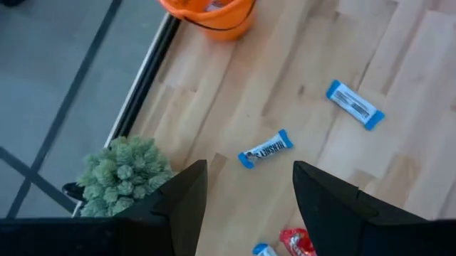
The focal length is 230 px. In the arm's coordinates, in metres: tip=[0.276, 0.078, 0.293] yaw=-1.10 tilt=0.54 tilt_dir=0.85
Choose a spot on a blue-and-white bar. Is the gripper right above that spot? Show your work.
Blue-and-white bar: pixel (265, 148)
Going straight down, the gripper lands at: (274, 166)
Offset right in the image ≈ -0.013 m
Offset up in the image ≈ 0.030 m
Image right, in the arm's axes = (cos(yaw), sin(yaw)) = (cos(-1.10), sin(-1.10)) = (0.454, -0.891)
Image up, in the arm's axes = (-sin(yaw), cos(yaw)) = (0.891, 0.454)
Move = offset right × image right + offset up × image up = -0.013 × (0.454, -0.891) + 0.030 × (0.891, 0.454) = (0.021, 0.025) m
Goal = tip + move = (0.276, 0.078) + (0.021, 0.025) = (0.297, 0.103) m
Length of the move = √(0.021² + 0.025²) = 0.033 m
Lined up (within 0.02 m)? 0.033 ≥ 0.02, so no
